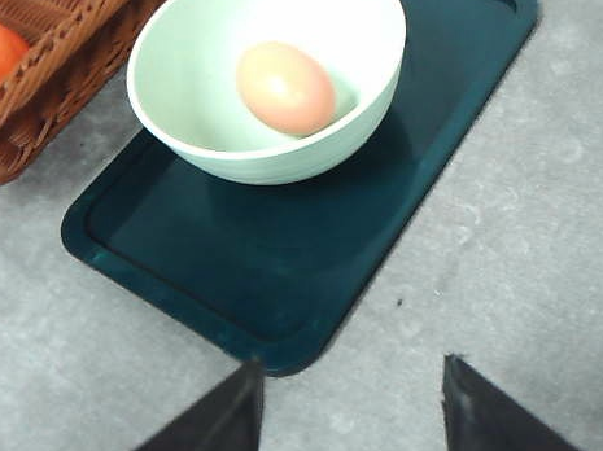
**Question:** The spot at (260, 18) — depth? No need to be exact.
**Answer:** Around 32 centimetres

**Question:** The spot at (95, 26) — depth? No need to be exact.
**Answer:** Around 32 centimetres

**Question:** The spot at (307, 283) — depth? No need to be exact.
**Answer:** Around 28 centimetres

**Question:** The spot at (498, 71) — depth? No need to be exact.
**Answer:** Around 31 centimetres

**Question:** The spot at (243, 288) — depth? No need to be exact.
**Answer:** Around 28 centimetres

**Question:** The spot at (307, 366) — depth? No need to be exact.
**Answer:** Around 26 centimetres

